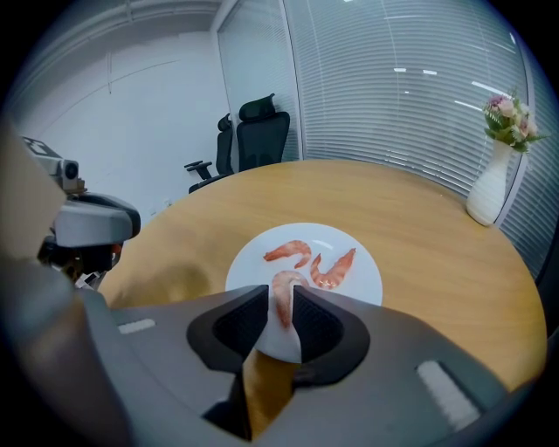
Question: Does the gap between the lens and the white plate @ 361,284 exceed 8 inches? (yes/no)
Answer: No.

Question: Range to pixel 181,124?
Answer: I'd estimate 43.7 inches.

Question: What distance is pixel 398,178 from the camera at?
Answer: Somewhere near 12.9 inches.

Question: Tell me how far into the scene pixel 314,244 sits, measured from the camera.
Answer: Somewhere near 6.0 inches.

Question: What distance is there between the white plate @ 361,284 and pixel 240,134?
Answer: My estimate is 47.2 inches.

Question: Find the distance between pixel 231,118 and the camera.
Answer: It's 48.6 inches away.

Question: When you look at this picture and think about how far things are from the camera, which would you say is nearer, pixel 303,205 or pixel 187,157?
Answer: Pixel 303,205, it seems.

